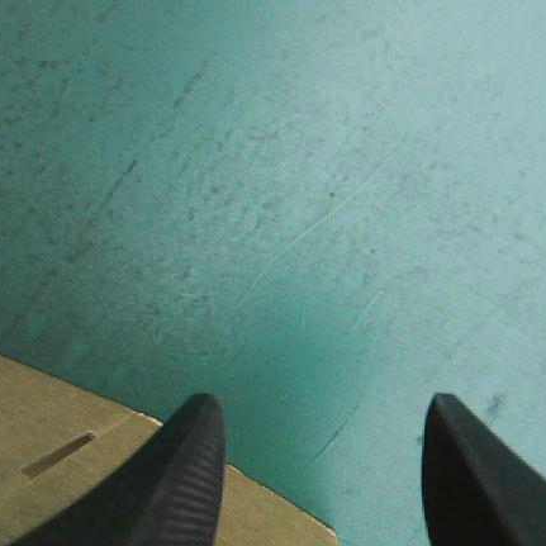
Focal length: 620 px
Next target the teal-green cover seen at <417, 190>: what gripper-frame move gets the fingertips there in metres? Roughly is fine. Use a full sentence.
To land the fingertips on the teal-green cover seen at <417, 190>, translate the gripper 0.04 metres right, 0.01 metres up and 0.18 metres forward.

